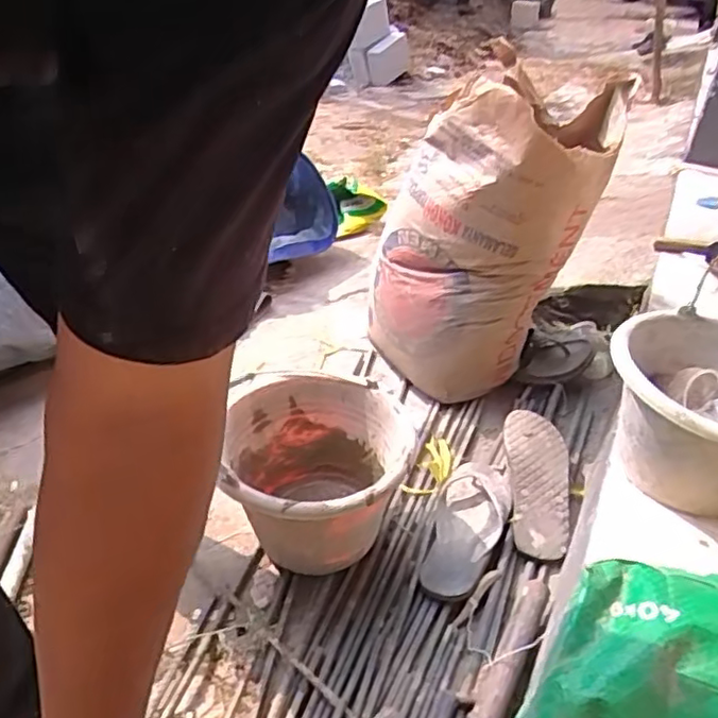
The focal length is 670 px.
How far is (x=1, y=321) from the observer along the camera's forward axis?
1.139m

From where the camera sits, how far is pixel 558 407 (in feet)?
3.966

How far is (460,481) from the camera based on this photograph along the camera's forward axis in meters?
1.046

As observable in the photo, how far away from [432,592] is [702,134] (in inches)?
52.94

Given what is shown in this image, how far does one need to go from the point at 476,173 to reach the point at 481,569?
0.576 metres

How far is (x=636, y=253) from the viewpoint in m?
1.324

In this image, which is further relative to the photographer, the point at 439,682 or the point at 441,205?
the point at 441,205

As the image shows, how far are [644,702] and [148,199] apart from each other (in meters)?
0.325

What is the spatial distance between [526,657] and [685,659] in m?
0.509

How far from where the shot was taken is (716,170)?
1.509 meters

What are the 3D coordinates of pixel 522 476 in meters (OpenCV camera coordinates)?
(0.248, 0.179, 1.019)

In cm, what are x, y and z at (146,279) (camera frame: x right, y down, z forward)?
(-8.1, -3.0, 25.5)

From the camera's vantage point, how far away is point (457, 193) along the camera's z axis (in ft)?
3.425

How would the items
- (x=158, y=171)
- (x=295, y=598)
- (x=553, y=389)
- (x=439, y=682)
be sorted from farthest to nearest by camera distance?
(x=553, y=389) → (x=295, y=598) → (x=439, y=682) → (x=158, y=171)

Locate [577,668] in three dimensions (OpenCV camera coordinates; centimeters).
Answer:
(11.2, 16.0, 34.5)

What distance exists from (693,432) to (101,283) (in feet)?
2.085

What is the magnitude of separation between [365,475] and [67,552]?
70.4 cm

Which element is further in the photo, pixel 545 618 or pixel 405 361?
pixel 405 361

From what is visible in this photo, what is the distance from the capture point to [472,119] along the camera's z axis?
39.20 inches

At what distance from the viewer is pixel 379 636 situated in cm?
85.8

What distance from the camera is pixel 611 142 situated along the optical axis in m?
1.023

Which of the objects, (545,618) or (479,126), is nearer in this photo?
(545,618)

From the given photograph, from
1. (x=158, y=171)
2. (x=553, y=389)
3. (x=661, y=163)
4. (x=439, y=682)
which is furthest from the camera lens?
(x=661, y=163)
